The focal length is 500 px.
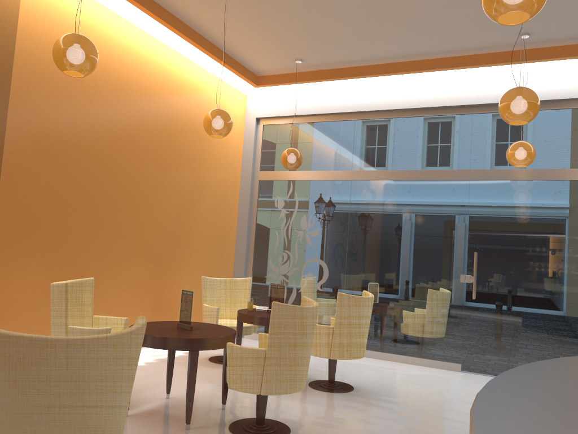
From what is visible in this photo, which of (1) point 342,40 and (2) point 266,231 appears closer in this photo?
(1) point 342,40

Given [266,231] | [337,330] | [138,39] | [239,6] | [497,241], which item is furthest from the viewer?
[266,231]

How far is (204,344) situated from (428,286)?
3.86 metres

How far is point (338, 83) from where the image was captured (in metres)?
7.31

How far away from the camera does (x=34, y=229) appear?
471 centimetres

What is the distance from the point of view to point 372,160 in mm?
7233

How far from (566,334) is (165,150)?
5409mm

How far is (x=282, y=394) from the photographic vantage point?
360 centimetres

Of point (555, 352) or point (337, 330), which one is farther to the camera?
point (555, 352)

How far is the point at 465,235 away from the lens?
659cm

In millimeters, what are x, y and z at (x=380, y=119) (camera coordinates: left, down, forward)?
(-1320, -1410, 7247)

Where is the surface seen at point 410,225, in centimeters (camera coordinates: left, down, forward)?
(-167, 12, 692)

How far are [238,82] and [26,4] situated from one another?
134 inches

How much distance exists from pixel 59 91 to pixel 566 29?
5371mm

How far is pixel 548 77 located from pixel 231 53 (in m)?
4.08

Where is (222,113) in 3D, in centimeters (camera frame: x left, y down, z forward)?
(66, -103, 501)

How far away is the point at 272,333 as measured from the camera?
355 cm

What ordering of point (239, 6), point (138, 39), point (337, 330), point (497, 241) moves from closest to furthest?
point (337, 330)
point (239, 6)
point (138, 39)
point (497, 241)

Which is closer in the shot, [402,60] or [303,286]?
[402,60]

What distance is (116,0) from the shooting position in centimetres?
526

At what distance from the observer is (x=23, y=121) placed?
4577mm

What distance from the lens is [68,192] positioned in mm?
5045

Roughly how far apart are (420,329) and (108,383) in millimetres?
5370
